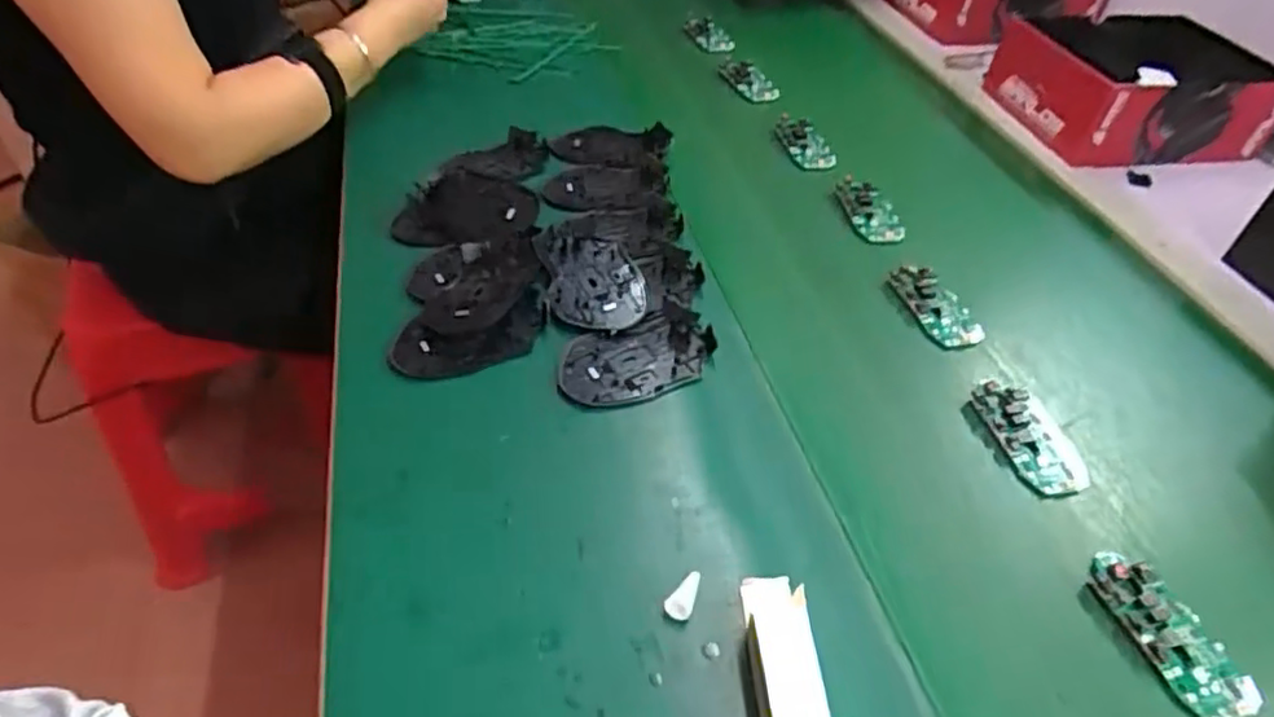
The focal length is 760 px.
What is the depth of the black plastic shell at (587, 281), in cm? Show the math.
Endpoints: (545, 291), (648, 291)
True size ≈ 8.2 cm
Apparent size = 648 − 545 = 103 px
Depth = focal length × true size / apparent size = 760 × 8.2 / 103 = 60.5 cm
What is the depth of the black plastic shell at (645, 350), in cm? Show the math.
Endpoints: (558, 389), (713, 332)
True size ≈ 12.0 cm
Apparent size = √((713 − 558)² + (389 − 332)²) = 165 px
Depth = focal length × true size / apparent size = 760 × 12.0 / 165 = 55.3 cm
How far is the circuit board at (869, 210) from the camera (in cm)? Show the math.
Endpoints: (848, 175), (888, 244)
True size ≈ 7.5 cm
Apparent size = √((888 − 848)² + (244 − 175)²) = 80 px
Depth = focal length × true size / apparent size = 760 × 7.5 / 80 = 71.2 cm
